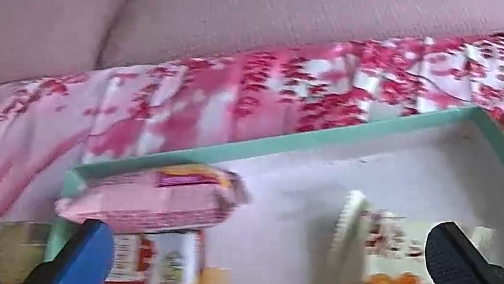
[INFO] the pink packet distance from lens: 7 inches.
